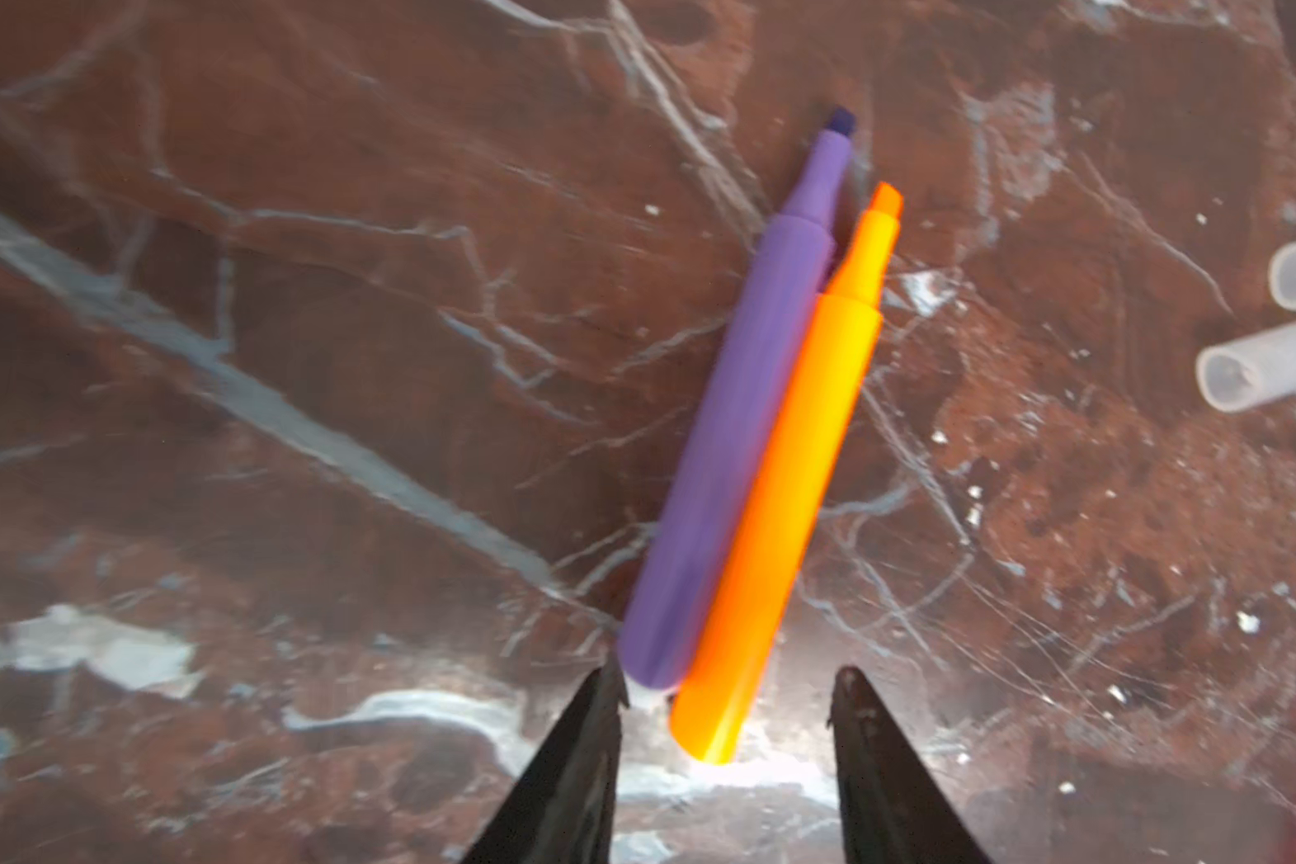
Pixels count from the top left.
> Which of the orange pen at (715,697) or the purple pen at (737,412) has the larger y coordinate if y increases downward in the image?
the orange pen
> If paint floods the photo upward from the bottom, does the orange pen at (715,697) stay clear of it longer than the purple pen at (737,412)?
no
